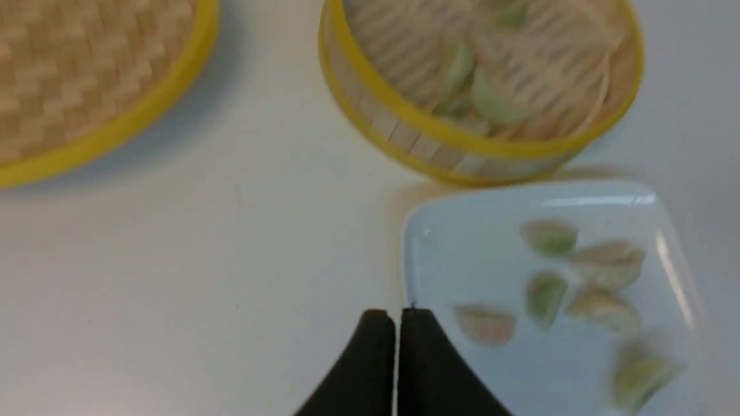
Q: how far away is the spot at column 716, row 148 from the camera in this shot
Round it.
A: 54 centimetres
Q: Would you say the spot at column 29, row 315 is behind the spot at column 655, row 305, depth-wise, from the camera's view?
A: No
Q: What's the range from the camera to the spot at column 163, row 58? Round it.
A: 38 centimetres
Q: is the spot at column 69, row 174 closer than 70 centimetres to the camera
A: Yes
